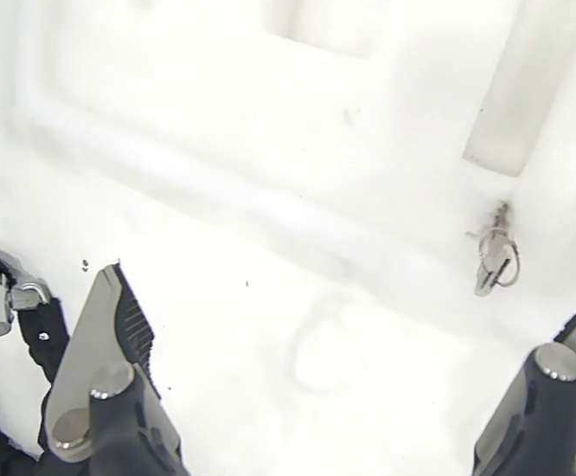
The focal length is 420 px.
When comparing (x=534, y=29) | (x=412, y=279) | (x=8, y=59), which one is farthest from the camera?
(x=8, y=59)

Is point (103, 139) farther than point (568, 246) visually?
Yes

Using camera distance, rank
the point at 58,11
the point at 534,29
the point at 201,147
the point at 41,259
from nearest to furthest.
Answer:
the point at 534,29 < the point at 201,147 < the point at 58,11 < the point at 41,259

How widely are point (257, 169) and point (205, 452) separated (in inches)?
8.78

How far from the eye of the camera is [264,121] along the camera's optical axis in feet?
0.601

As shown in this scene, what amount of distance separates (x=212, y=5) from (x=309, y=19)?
0.150 ft

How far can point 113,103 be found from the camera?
0.710ft

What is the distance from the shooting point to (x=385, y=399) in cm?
22.5

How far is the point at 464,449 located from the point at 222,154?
197mm

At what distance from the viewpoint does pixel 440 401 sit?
0.210 metres

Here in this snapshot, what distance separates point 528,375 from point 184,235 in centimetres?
22.0

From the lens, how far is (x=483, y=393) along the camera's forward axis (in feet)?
0.647

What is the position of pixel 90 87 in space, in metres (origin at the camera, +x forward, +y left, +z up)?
(0.221, 0.100, 0.076)

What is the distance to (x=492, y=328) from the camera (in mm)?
188

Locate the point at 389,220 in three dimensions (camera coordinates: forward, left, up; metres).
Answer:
(0.165, -0.040, 0.007)

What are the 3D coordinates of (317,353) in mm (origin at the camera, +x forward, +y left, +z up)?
(239, -16, -67)

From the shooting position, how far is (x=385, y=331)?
8.50 inches

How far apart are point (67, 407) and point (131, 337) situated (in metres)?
0.021

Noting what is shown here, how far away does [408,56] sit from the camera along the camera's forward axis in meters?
0.152

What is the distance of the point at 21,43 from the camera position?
232mm

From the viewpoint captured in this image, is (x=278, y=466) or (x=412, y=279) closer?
(x=412, y=279)

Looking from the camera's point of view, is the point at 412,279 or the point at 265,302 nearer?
the point at 412,279

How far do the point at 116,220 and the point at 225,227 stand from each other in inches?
3.37
